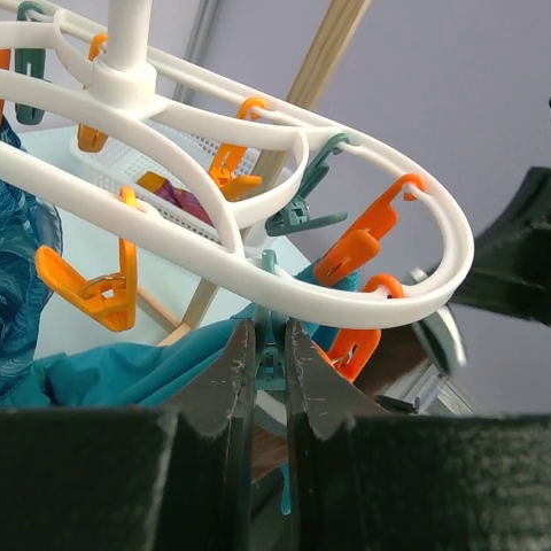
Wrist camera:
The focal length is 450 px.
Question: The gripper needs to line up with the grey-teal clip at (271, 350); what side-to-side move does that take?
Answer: right: 0.4 centimetres

